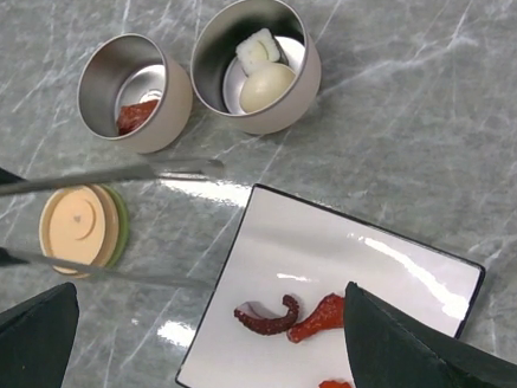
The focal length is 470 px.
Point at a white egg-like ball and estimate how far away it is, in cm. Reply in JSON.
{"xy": [271, 79], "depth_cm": 43.6}
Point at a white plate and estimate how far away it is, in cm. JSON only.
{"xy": [295, 246], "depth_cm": 43.8}
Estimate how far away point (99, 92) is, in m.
0.53
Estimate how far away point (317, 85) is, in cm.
44.2
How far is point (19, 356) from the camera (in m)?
0.11
